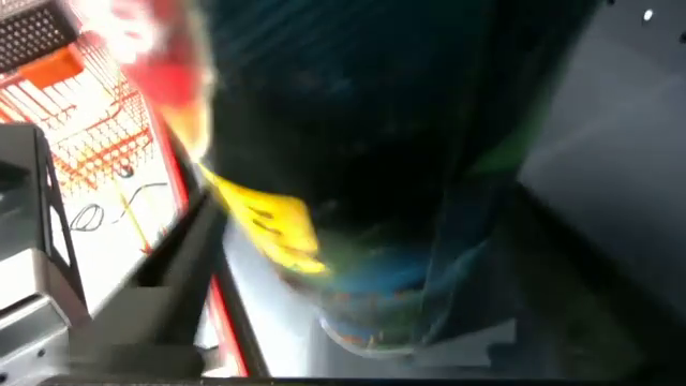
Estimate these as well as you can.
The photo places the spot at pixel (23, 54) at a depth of 55.7 cm.
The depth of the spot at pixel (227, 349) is 17.5 cm.
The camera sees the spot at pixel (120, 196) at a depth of 135.2 cm.
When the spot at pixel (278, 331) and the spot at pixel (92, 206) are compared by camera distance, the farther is the spot at pixel (92, 206).
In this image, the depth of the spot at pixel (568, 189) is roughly 20.5 cm.
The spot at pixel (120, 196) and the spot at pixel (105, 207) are 6.5 cm apart.
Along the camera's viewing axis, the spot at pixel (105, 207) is 133.9 cm out.
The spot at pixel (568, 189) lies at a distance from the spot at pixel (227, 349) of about 20.6 cm.
